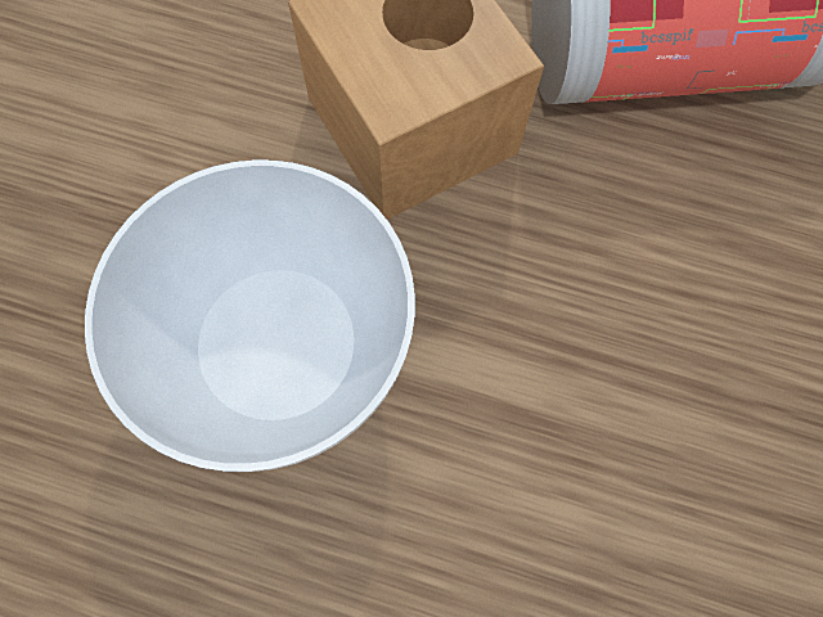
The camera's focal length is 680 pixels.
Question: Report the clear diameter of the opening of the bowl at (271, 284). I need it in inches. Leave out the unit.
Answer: 4.1

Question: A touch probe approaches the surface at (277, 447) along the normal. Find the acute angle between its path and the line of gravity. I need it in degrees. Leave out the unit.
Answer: 63

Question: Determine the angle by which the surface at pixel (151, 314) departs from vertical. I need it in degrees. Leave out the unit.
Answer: 29

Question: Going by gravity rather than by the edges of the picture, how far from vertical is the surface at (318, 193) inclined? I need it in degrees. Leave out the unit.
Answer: 12

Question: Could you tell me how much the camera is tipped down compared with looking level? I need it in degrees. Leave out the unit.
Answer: 71

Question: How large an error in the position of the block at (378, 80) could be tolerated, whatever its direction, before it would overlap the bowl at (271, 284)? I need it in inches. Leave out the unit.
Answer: 0.6

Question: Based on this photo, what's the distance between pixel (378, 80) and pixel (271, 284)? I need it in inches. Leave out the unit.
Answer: 3.6

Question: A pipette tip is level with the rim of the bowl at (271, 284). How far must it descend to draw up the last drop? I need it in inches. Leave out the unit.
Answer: 1.9

